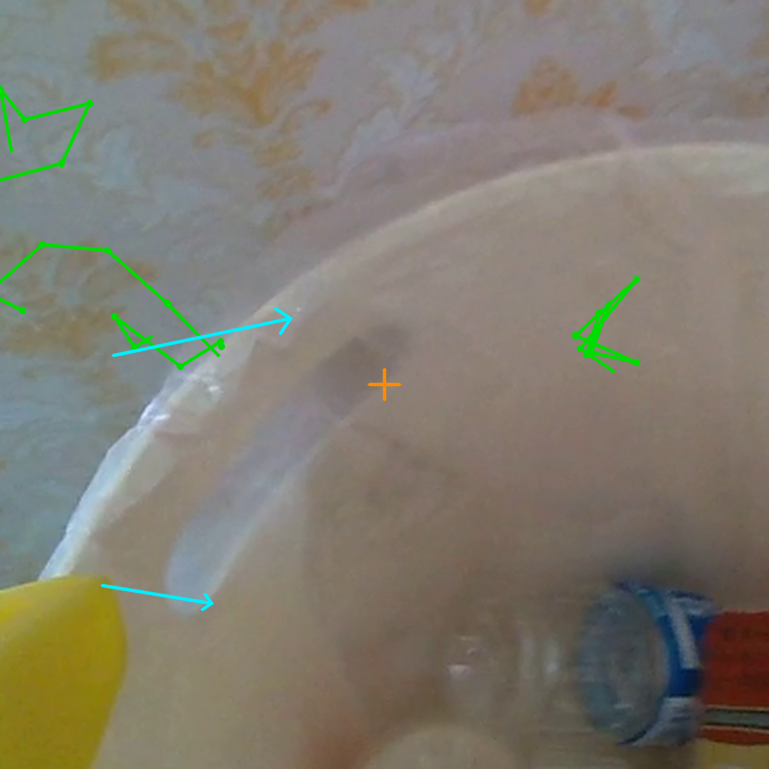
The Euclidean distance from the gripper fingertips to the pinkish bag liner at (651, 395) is 7.1 inches.
